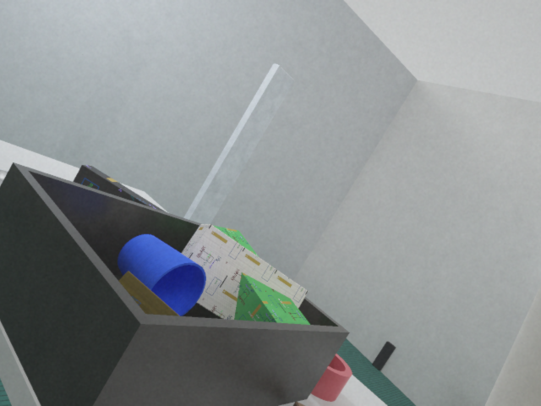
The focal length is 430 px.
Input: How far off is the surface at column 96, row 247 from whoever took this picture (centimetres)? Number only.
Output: 61.1
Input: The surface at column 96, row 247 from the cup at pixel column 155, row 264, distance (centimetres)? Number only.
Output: 16.2
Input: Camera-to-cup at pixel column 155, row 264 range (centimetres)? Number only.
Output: 49.9
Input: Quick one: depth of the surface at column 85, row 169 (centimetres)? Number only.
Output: 81.5
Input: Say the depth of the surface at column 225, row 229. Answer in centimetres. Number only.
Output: 69.1
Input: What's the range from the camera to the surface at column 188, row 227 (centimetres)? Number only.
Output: 72.2
